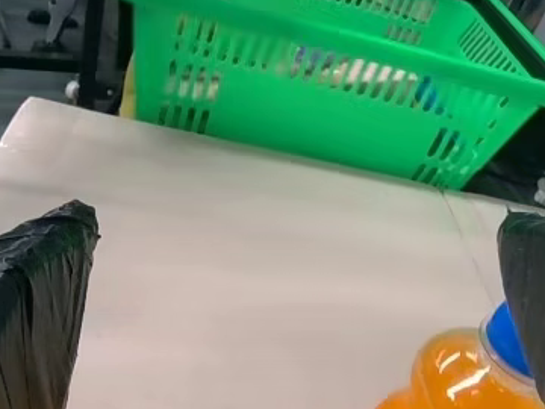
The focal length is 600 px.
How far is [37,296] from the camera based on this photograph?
0.074 metres

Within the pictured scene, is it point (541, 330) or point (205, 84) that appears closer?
point (541, 330)

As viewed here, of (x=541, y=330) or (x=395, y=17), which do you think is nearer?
(x=541, y=330)

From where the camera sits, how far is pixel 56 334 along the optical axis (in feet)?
0.269

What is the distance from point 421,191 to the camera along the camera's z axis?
21.72 inches

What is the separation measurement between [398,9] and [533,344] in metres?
0.705

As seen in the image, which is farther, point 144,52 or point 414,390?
point 144,52

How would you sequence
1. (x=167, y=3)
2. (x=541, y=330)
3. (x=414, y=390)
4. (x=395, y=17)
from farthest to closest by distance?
(x=395, y=17) → (x=167, y=3) → (x=414, y=390) → (x=541, y=330)

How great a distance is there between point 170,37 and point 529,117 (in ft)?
1.023

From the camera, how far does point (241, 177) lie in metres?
0.493

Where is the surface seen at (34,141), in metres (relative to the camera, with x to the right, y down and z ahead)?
(-0.189, -0.050, 0.459)

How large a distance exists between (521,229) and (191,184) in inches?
15.07

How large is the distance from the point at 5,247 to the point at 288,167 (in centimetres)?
45.3

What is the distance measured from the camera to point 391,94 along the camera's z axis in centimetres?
51.0

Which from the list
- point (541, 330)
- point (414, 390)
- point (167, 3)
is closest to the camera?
point (541, 330)

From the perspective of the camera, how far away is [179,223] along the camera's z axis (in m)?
0.430

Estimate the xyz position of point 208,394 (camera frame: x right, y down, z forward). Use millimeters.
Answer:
(-35, 102, 323)

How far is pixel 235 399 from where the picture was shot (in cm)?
32.6

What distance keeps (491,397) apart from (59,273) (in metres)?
0.165

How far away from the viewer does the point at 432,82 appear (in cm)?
50.4

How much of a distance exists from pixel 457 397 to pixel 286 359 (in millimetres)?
162

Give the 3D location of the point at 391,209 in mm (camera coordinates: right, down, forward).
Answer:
(102, 4, 518)

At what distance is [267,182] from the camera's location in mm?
497
